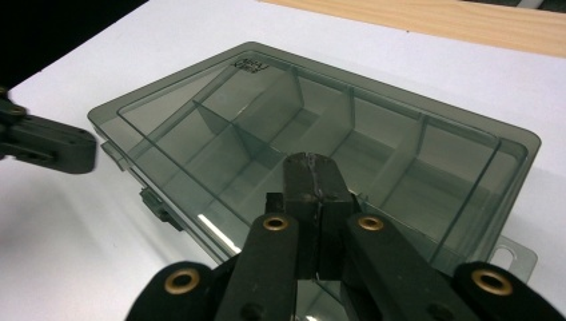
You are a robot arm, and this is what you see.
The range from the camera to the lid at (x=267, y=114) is 21 cm.
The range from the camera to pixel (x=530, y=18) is 27 cm.
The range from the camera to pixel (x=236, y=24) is 35 cm.
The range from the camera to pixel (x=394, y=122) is 18 cm.
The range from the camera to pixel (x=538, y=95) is 20 cm.
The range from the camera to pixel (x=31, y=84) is 38 cm.
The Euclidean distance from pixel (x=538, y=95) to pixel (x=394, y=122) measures 11 cm.
